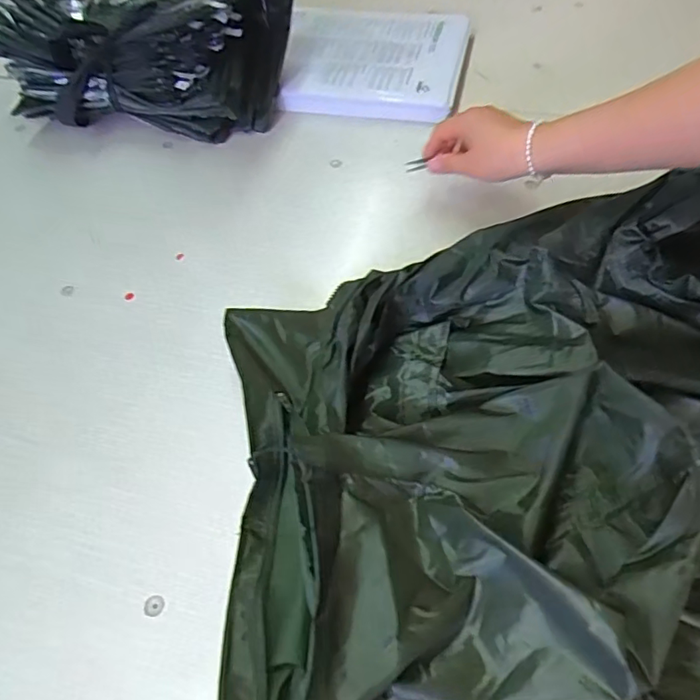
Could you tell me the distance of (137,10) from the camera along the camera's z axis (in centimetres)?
62.4

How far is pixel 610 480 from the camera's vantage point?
36.8cm

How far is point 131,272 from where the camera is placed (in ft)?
1.78

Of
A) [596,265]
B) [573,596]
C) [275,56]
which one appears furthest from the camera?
[275,56]

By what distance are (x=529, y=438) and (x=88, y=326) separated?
419 mm

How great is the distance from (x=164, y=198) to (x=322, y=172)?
0.593 ft

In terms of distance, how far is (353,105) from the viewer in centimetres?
64.8

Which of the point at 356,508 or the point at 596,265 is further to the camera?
the point at 596,265

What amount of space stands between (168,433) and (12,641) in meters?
0.17

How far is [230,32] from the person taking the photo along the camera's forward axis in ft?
1.96

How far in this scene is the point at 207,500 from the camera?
1.363ft

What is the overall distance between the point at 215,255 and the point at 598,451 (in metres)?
0.40

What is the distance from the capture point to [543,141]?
0.43m

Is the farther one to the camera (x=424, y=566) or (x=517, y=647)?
(x=424, y=566)

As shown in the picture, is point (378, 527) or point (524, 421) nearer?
point (378, 527)

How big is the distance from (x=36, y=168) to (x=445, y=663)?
723mm

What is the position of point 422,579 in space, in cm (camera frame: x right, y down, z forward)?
(4.7, 14.8, 34.2)

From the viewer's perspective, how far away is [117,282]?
1.777 ft

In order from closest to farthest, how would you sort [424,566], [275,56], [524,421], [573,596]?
[573,596], [424,566], [524,421], [275,56]

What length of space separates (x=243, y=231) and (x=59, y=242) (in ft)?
0.69

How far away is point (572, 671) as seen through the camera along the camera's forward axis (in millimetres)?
294

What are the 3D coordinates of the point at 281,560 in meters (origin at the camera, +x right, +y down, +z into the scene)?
(-0.046, 0.142, 0.358)

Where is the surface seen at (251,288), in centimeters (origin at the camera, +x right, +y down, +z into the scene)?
(-9.8, -6.2, 52.3)
